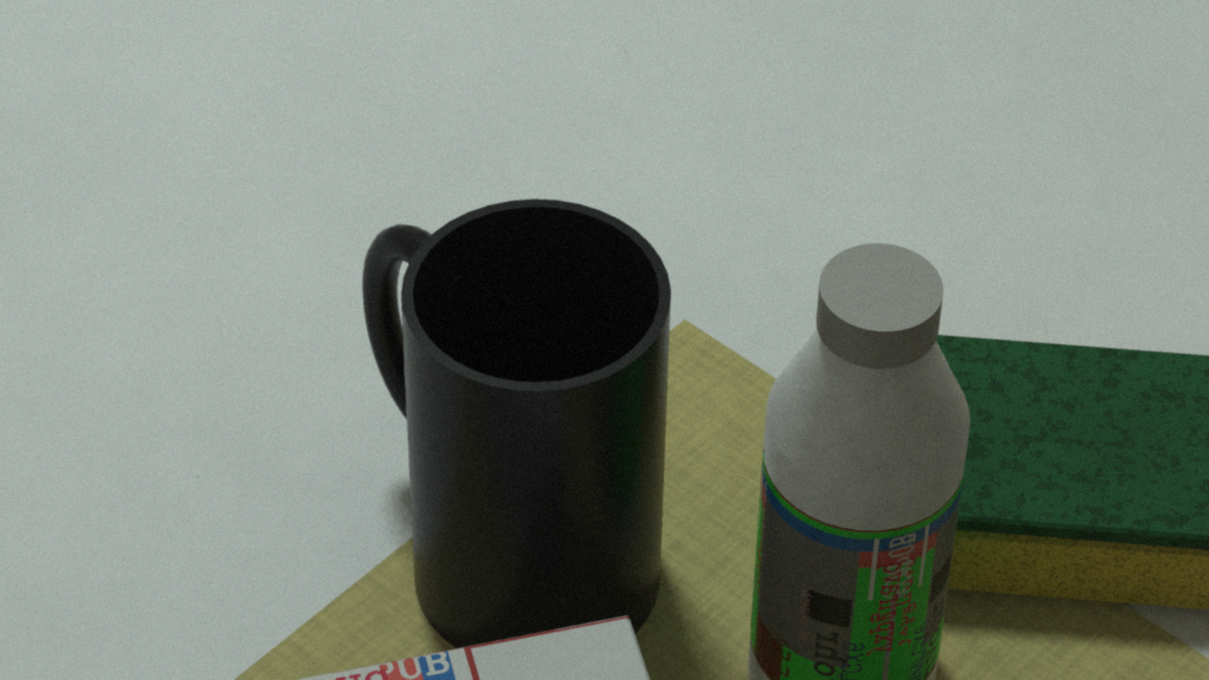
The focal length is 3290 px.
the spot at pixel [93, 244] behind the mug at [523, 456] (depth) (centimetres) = 17.7
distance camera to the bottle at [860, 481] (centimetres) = 80.9
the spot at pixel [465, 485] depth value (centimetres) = 85.3
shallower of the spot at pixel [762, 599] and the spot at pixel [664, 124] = spot at pixel [762, 599]
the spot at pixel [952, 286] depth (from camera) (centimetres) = 100.6
